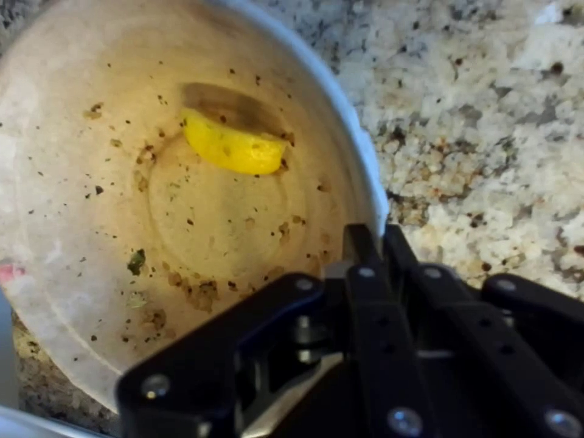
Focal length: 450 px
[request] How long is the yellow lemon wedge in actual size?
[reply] around 5.2 cm
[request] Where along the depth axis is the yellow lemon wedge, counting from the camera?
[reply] around 21.0 cm
